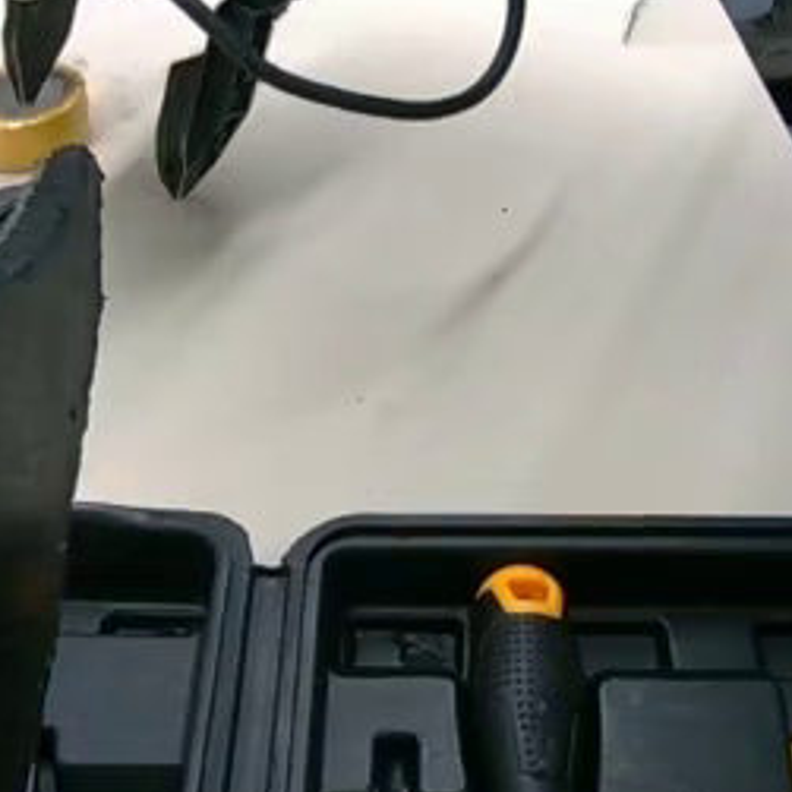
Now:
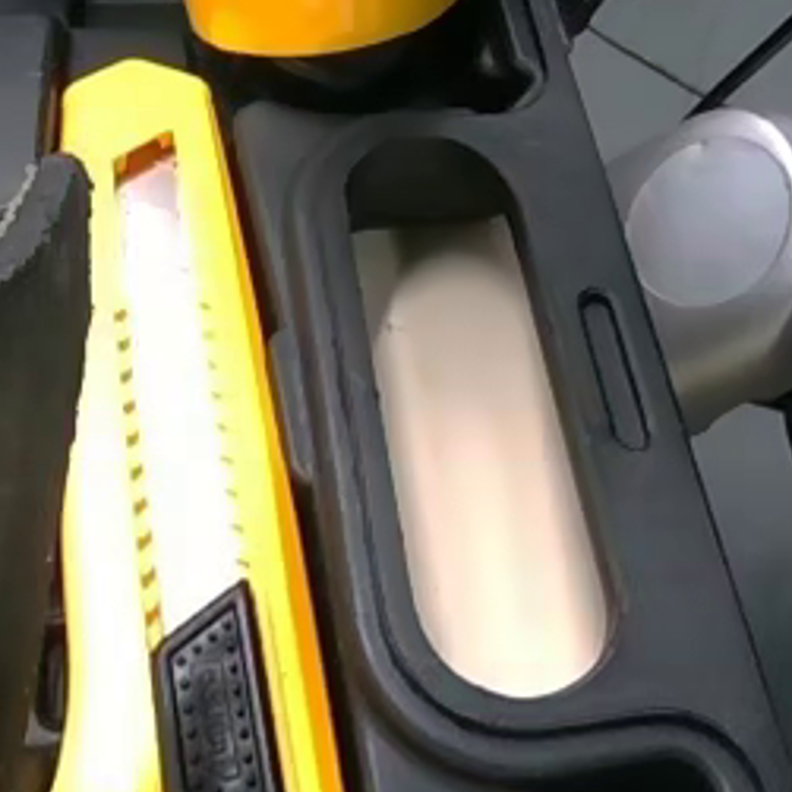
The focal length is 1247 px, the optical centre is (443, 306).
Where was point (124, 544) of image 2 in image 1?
out of view
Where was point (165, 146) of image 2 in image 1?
out of view
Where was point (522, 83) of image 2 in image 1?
out of view
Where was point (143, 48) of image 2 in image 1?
out of view
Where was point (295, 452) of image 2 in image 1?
out of view
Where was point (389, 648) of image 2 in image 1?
out of view
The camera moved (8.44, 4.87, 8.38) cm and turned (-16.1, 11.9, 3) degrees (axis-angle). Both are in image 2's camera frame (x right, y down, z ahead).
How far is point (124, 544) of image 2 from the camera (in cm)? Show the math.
Match in image 1: out of view, so can't triangulate
Depth by eye ≈ 16.2 cm
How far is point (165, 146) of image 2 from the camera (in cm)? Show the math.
Match in image 1: out of view, so can't triangulate
Depth by eye ≈ 20.2 cm
